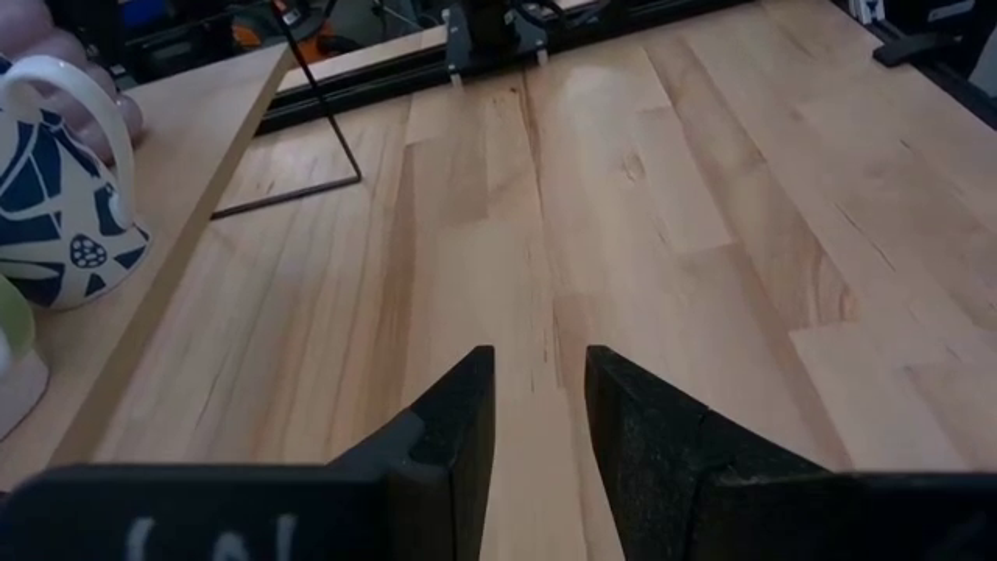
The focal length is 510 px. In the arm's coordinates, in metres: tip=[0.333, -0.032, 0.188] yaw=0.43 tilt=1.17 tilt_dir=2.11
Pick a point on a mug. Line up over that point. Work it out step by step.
Mug: pixel (73, 242)
Where the gripper would land: below the image
Error right in the image: about -0.218 m
Error up in the image: about 0.115 m
Image right, in the arm's axes = (cos(yaw), sin(yaw)) = (cos(0.43), sin(0.43)) = (0.909, 0.417)
Image up, in the arm's axes = (-sin(yaw), cos(yaw)) = (-0.417, 0.909)
Move = error right * image right + error up * image up = -0.218 * (0.909, 0.417) + 0.115 * (-0.417, 0.909) = (-0.246, 0.014) m
New position = tip + move = (0.333, -0.032) + (-0.246, 0.014) = (0.087, -0.018) m
Distance to move = sqrt((-0.246)^2 + 0.014^2) = 0.246 m
Lined up before moving (within 0.02 m)? 0.246 >= 0.02, so no
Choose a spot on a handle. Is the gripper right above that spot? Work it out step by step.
Handle: pixel (42, 69)
Where the gripper would land: below the image
Error right in the image: about -0.187 m
Error up in the image: about 0.141 m
Image right, in the arm's axes = (cos(yaw), sin(yaw)) = (cos(0.43), sin(0.43)) = (0.909, 0.417)
Image up, in the arm's axes = (-sin(yaw), cos(yaw)) = (-0.417, 0.909)
Move = error right * image right + error up * image up = -0.187 * (0.909, 0.417) + 0.141 * (-0.417, 0.909) = (-0.229, 0.050) m
New position = tip + move = (0.333, -0.032) + (-0.229, 0.050) = (0.104, 0.018) m
Distance to move = sqrt((-0.229)^2 + 0.050^2) = 0.234 m
Lined up (within 0.02 m)? 0.234 >= 0.02, so no
